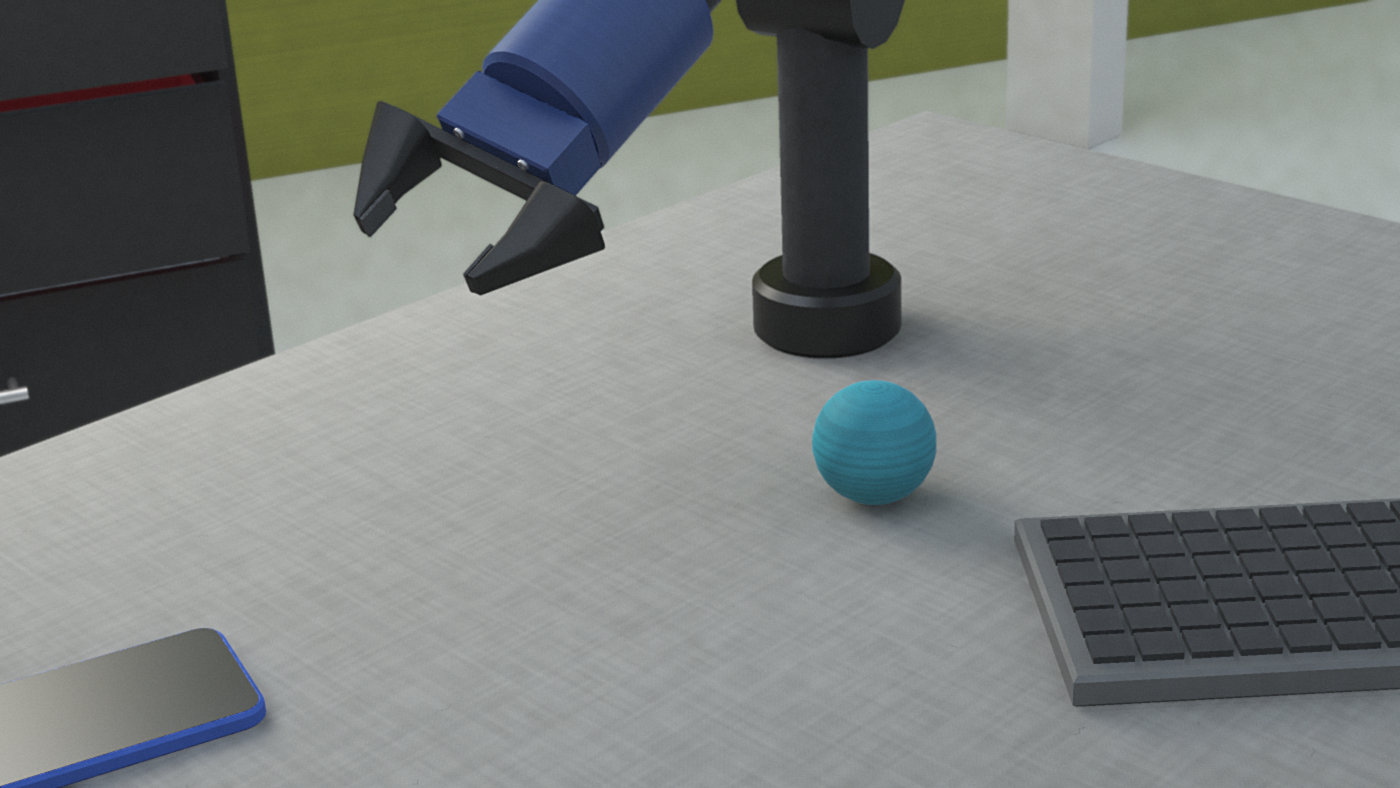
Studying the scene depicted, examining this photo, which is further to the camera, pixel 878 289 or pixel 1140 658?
pixel 878 289

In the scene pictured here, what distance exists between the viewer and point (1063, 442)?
3.278ft

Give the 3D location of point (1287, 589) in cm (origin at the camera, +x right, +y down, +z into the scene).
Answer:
(23.6, 7.9, 83.4)

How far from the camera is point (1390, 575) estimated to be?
847mm

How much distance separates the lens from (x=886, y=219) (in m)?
1.287

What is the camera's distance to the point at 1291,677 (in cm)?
79.0

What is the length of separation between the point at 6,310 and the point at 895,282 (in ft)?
3.128

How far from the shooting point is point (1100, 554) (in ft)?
2.841

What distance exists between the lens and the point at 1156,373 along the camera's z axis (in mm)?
1066

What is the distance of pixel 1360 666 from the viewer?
2.592ft

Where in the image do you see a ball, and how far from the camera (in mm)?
[874, 442], 916 mm

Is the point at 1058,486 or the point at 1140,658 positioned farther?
the point at 1058,486

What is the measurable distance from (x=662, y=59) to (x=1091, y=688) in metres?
0.302

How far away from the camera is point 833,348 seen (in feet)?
3.587

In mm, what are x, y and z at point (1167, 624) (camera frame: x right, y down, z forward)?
(184, 91, 814)

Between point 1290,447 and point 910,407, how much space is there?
0.196 meters

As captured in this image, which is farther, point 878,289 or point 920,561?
point 878,289

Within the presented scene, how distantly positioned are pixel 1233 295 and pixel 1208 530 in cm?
30.6
